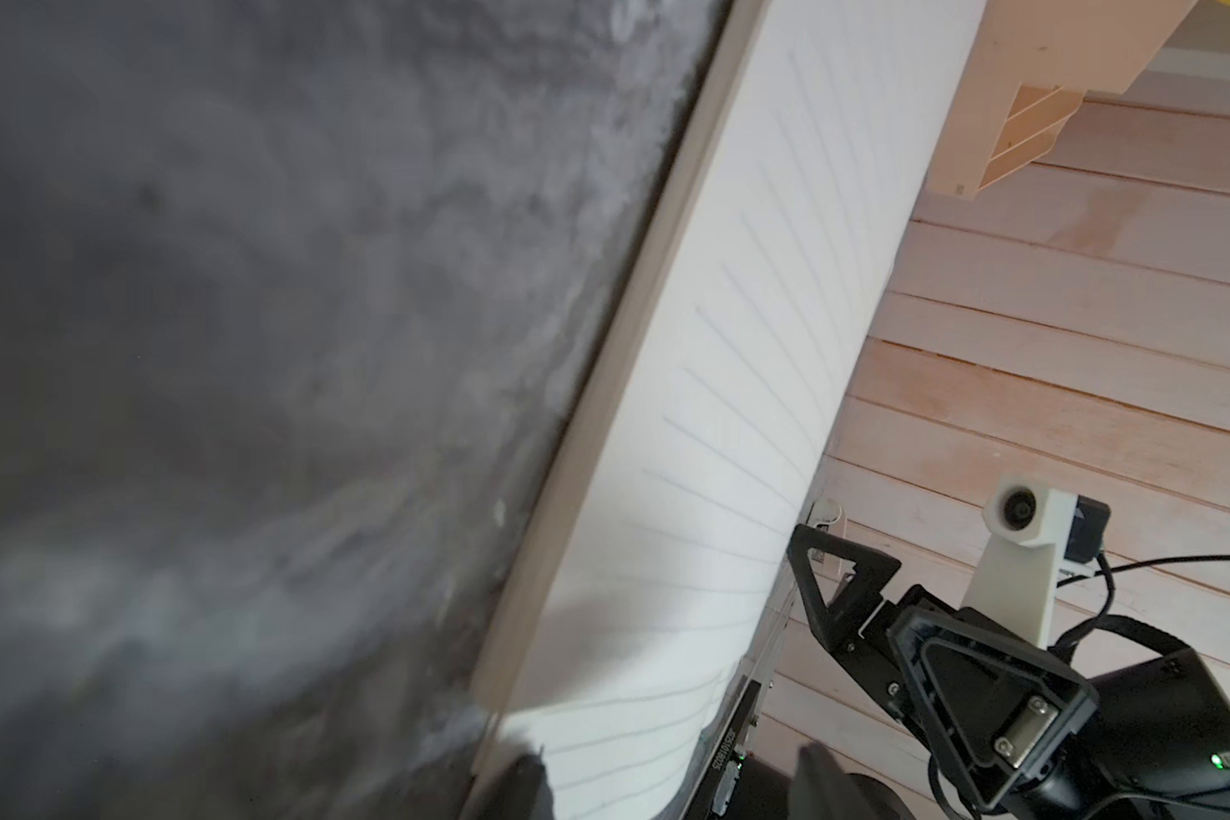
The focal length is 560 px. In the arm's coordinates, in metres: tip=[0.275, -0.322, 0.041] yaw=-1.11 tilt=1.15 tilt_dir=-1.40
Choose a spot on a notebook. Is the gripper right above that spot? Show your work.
Notebook: pixel (873, 67)
Going straight down, the gripper lands at: (586, 724)
Gap right in the image ≈ 0.114 m
Gap up in the image ≈ 0.079 m
Image right, in the arm's axes = (cos(yaw), sin(yaw)) = (cos(-1.11), sin(-1.11)) = (0.445, -0.896)
Image up, in the arm's axes = (-sin(yaw), cos(yaw)) = (0.896, 0.445)
Move = gap right * image right + gap up * image up = 0.114 * (0.445, -0.896) + 0.079 * (0.896, 0.445) = (0.122, -0.067) m
New position = tip + move = (0.275, -0.322) + (0.122, -0.067) = (0.397, -0.389) m
Distance to move = sqrt(0.122^2 + (-0.067)^2) = 0.139 m
Lined up (within 0.02 m)? 0.139 >= 0.02, so no
